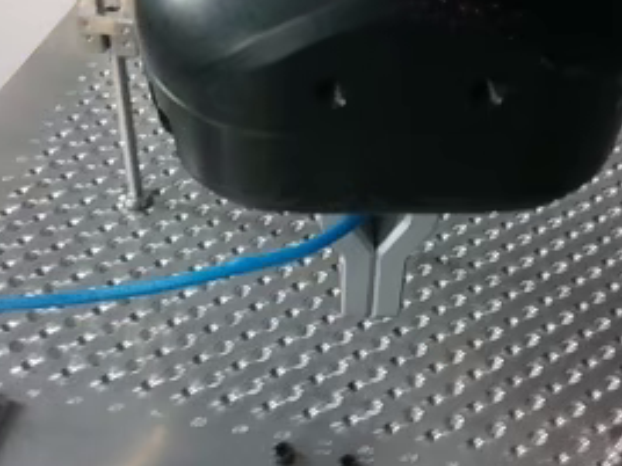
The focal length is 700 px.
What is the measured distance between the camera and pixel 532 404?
1.168 feet

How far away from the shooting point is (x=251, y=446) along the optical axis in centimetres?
32.3

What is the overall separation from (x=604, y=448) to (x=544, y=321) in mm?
80

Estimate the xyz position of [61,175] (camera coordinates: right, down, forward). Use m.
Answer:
(-0.159, -0.037, 0.454)

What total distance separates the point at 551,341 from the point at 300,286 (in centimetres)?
14.1

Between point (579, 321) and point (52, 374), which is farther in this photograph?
point (579, 321)

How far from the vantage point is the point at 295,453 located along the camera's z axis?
0.322m

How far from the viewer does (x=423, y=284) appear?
0.406 m

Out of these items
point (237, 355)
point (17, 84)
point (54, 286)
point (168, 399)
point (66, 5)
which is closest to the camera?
point (168, 399)

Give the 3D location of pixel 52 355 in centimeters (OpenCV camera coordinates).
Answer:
(-13.0, 6.2, 35.4)

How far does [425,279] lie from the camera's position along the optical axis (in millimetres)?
409

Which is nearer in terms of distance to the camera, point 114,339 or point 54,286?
point 114,339

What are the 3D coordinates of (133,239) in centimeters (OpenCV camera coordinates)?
(-10.4, 0.4, 41.6)

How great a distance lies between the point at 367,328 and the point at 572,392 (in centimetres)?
10.9

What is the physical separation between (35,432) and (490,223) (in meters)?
0.289

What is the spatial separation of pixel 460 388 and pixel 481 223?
0.128 meters

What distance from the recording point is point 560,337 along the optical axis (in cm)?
38.4

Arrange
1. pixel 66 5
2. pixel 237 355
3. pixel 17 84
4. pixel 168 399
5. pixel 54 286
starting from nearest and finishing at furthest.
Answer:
pixel 168 399
pixel 237 355
pixel 54 286
pixel 17 84
pixel 66 5

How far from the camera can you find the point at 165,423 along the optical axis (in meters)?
0.329

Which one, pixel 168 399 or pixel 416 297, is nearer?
pixel 168 399

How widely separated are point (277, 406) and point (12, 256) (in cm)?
17.8

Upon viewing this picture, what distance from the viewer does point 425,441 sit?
1.091 ft

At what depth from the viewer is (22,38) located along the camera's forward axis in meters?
1.579
